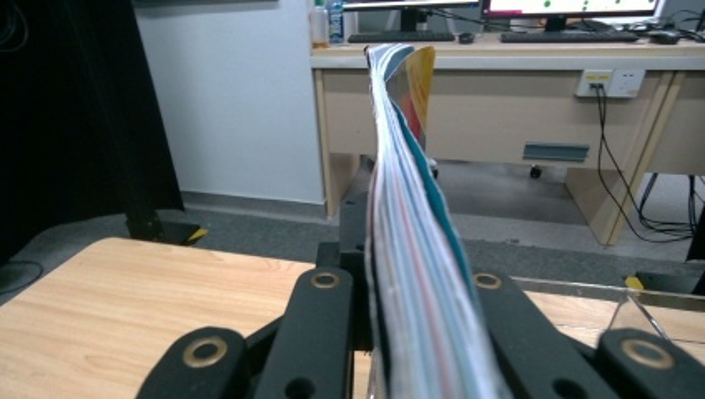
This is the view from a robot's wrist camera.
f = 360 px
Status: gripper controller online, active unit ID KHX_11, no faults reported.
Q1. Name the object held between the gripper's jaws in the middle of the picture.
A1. a magazine or booklet

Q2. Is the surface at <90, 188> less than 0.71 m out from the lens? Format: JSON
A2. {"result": false}

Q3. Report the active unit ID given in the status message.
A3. KHX_11

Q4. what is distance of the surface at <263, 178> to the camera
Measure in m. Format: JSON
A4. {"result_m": 1.7}

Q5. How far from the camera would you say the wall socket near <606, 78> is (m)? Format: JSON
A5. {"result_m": 1.2}

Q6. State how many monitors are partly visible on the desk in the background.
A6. two

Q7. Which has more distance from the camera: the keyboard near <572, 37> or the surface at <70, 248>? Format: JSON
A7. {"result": "surface at <70, 248>"}

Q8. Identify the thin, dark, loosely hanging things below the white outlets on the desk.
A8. They are black power cables.

